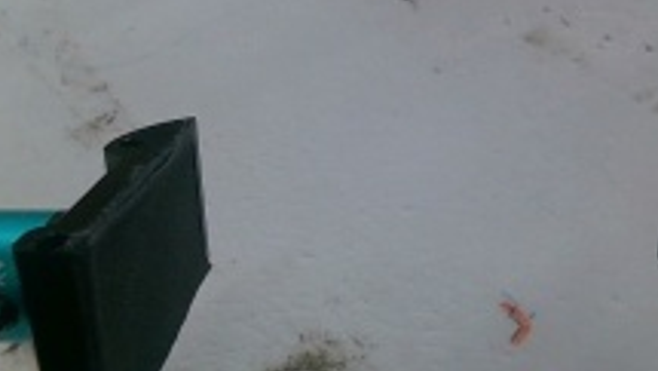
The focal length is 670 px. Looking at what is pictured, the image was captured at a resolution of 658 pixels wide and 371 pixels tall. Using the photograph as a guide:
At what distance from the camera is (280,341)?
0.160 m

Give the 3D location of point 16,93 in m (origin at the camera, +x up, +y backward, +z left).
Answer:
(0.031, -0.226, 0.103)

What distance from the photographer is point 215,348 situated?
0.527 feet

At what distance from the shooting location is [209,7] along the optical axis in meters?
0.253

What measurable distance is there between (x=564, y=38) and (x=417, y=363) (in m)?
0.134

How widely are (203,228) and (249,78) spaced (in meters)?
0.120

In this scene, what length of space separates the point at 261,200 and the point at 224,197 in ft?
0.035

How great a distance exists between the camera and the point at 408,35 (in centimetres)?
23.4

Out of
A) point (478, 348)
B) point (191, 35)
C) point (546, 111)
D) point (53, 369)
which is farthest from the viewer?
point (191, 35)

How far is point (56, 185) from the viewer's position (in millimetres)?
198

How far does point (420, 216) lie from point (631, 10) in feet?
0.415

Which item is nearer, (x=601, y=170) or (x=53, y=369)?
(x=53, y=369)

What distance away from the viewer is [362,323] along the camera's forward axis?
0.531ft

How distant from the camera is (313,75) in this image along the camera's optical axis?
22.3cm

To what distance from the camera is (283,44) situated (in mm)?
235

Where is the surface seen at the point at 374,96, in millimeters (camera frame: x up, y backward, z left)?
(29, -214, -15)

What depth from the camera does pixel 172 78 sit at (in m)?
0.227

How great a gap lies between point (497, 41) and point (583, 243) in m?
0.088

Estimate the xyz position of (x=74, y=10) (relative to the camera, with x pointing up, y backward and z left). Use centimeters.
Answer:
(6.7, -25.7, 9.6)

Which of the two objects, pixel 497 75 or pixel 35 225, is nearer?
pixel 35 225

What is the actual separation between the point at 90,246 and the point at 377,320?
3.96 inches

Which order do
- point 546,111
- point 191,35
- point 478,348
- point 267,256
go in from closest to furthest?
point 478,348
point 267,256
point 546,111
point 191,35

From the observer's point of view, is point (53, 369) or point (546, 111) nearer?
point (53, 369)
